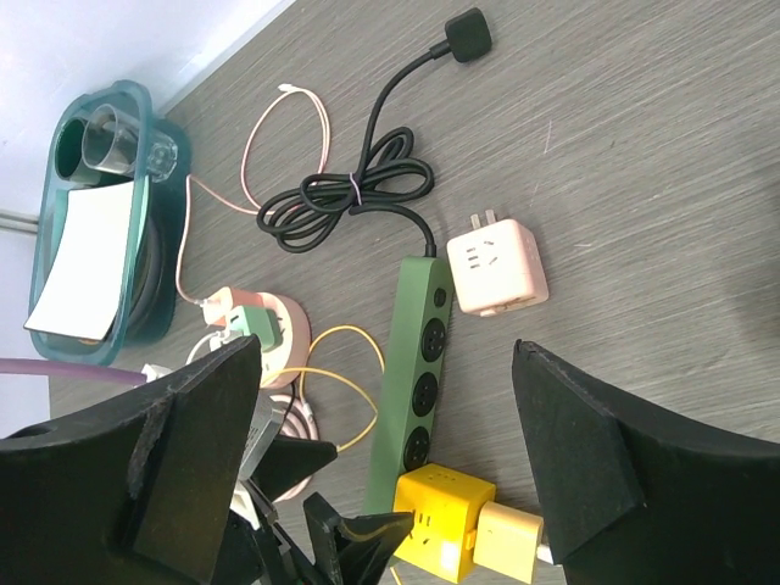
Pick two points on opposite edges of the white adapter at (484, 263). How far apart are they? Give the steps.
Actual span ≈ 6.4 cm
Edge pixels: (453, 272), (536, 250)
Apparent span = √((536 − 453)² + (272 − 250)²) = 86 px
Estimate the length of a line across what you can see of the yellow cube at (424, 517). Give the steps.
Actual span ≈ 6.2 cm
Edge pixels: (394, 508), (475, 533)
Apparent span = √((475 − 394)² + (533 − 508)²) = 85 px
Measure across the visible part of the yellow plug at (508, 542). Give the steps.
Actual span ≈ 4.2 cm
Edge pixels: (476, 532), (537, 551)
Apparent span = √((537 − 476)² + (551 − 532)²) = 64 px
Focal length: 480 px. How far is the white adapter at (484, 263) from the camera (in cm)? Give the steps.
Distance from the camera = focal length × actual span / apparent span = 480 × 6.4 / 86 = 35.7 cm
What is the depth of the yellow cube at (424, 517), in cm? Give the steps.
Distance from the camera = focal length × actual span / apparent span = 480 × 6.2 / 85 = 35.0 cm
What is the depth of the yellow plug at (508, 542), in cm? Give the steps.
Distance from the camera = focal length × actual span / apparent span = 480 × 4.2 / 64 = 31.5 cm
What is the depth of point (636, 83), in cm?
35.5
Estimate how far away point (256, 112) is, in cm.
58.1
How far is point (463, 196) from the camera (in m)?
0.422
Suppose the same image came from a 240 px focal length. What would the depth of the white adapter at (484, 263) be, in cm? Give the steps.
Distance from the camera = focal length × actual span / apparent span = 240 × 6.4 / 86 = 17.9 cm
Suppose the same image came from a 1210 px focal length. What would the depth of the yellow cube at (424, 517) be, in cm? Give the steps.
Distance from the camera = focal length × actual span / apparent span = 1210 × 6.2 / 85 = 88.3 cm
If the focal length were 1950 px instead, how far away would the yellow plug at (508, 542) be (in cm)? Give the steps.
Distance from the camera = focal length × actual span / apparent span = 1950 × 4.2 / 64 = 128.0 cm
